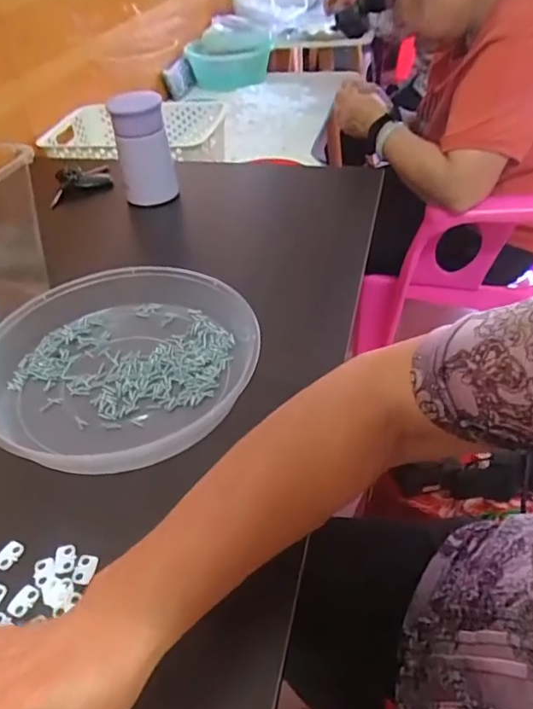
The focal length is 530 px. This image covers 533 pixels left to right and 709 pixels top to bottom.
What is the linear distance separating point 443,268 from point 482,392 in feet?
2.919

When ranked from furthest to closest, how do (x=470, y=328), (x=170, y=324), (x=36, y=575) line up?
(x=170, y=324), (x=36, y=575), (x=470, y=328)

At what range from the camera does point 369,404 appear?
0.975 ft

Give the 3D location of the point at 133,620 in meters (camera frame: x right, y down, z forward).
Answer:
(-0.059, 0.118, 0.229)

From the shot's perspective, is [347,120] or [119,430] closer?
[119,430]

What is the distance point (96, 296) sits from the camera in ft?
1.758

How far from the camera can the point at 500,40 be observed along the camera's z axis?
36.10 inches

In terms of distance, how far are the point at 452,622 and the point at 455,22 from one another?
1.046 m

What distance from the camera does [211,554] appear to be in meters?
0.259

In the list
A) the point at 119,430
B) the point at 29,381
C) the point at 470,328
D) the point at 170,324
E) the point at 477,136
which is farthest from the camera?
the point at 477,136

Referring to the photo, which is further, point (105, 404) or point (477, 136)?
point (477, 136)

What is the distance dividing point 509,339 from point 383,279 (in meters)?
0.924

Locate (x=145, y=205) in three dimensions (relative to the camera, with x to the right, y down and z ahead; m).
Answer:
(-0.168, -0.206, 0.740)

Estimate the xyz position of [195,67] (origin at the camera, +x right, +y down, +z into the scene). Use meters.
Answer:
(-0.208, -0.826, 1.563)

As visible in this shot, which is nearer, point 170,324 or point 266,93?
point 170,324

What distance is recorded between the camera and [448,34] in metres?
1.042

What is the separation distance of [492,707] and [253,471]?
18.5cm

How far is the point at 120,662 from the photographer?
218mm

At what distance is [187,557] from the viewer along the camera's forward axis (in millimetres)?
254

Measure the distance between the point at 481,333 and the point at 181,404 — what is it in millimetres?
243

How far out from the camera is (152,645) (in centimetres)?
22.8

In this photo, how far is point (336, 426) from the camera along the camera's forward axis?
11.70 inches

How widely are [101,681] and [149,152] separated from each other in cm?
63.5
